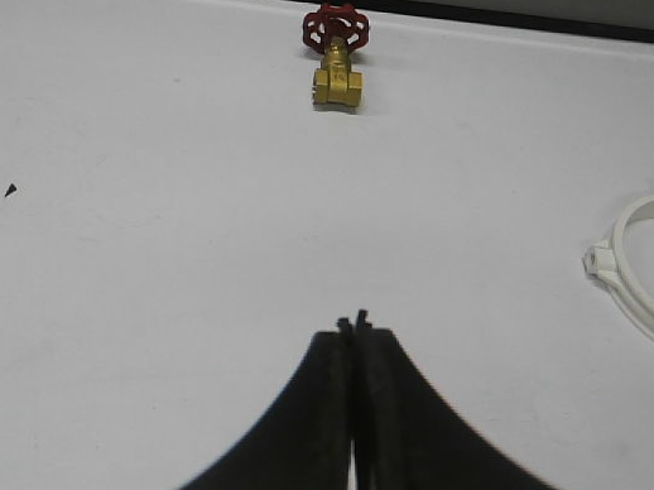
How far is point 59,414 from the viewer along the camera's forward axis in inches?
12.08

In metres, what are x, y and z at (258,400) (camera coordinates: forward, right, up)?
(0.324, -0.035, -0.080)

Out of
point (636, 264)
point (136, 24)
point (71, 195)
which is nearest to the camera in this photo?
point (71, 195)

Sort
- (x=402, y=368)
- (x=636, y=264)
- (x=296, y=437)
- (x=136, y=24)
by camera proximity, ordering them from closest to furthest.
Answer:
(x=296, y=437) < (x=402, y=368) < (x=636, y=264) < (x=136, y=24)

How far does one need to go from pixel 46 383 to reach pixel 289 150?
0.210 metres

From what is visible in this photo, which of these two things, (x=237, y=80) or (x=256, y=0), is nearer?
(x=237, y=80)

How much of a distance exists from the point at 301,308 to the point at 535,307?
0.479ft

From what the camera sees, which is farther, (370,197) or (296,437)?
(370,197)

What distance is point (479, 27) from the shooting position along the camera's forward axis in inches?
21.80

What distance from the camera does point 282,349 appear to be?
0.342 m

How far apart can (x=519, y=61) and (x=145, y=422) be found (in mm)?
418

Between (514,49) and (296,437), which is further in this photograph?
(514,49)

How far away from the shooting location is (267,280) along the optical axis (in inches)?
14.44

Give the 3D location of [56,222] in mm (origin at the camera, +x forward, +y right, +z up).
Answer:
(370, -158, 13)

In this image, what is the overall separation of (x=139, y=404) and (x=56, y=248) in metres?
0.109

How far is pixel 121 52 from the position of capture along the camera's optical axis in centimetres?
46.6

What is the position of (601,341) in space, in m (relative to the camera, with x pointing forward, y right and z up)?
(0.372, 0.166, -0.058)

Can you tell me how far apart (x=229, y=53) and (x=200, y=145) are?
0.103 m

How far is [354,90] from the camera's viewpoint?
17.61 inches

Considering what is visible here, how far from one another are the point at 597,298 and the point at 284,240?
0.202m

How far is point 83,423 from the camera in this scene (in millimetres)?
306

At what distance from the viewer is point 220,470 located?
74 mm

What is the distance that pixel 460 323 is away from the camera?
36.7 cm
